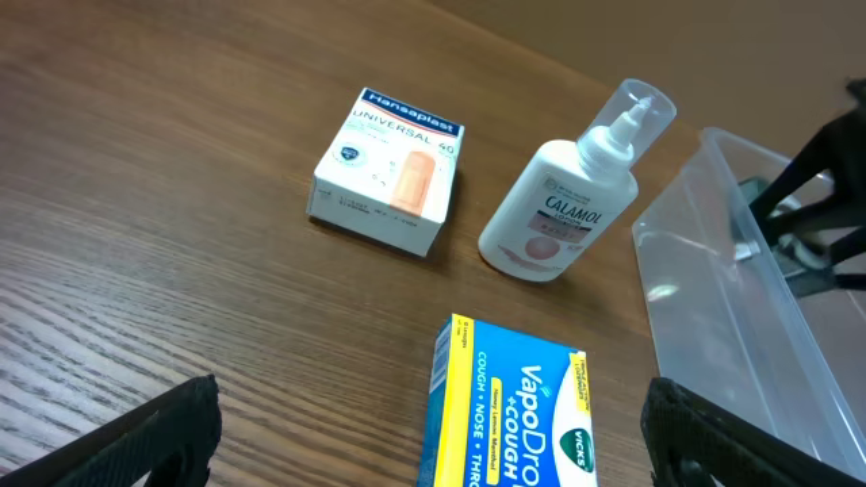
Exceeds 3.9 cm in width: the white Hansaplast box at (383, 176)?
Yes

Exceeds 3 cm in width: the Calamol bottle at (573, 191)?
Yes

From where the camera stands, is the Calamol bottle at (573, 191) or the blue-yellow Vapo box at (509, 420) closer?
blue-yellow Vapo box

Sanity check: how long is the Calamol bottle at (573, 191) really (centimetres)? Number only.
13.9

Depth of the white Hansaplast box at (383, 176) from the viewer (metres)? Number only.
0.263

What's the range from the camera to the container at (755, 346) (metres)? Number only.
0.225

